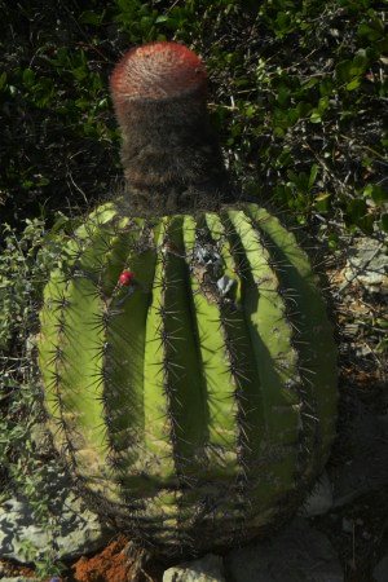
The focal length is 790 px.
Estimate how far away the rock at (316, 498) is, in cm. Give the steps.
Endpoints: (327, 475), (302, 515)
True span ≈ 13.8 cm
Span in pixels = √((327 − 302)² + (515 − 475)²) = 47 px
Depth = focal length × true span / span in pixels = 790 × 13.8 / 47 = 232.0 cm
